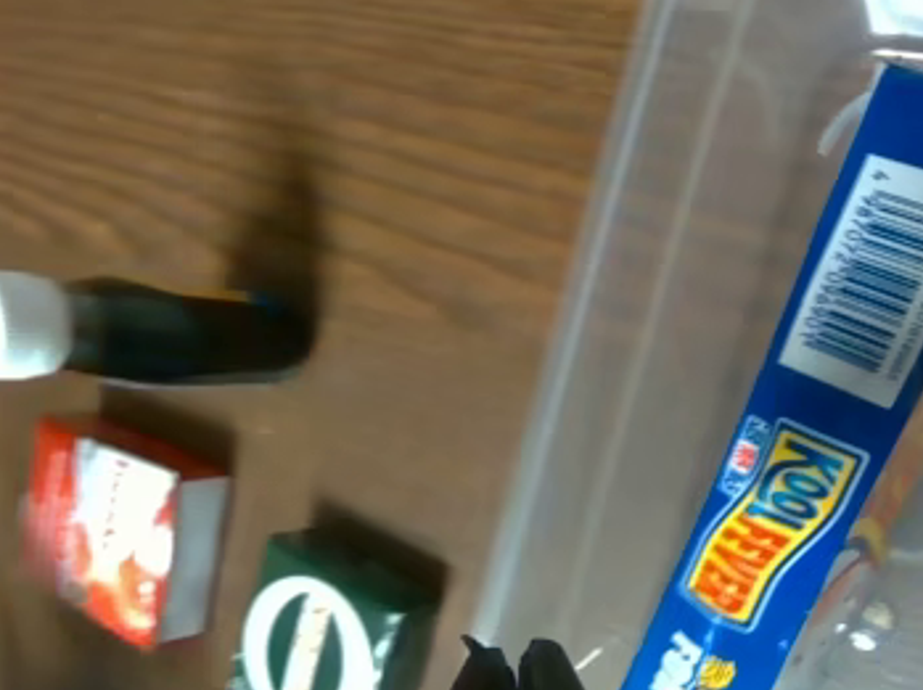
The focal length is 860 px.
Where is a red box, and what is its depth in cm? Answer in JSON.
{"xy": [125, 495], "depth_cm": 32.0}
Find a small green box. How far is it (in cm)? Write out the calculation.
Position in the image: (337, 638)
Edges: (245, 627), (419, 680)
Size in pixels = sqrt((419 - 245)^2 + (680 - 627)^2) = 182 px
Physical size: about 6.5 cm
Distance = focal length * physical size / size in pixels = 860 * 6.5 / 182 = 30.7 cm
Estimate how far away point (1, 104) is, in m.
0.404
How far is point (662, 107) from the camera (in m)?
0.250
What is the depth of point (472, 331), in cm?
28.4
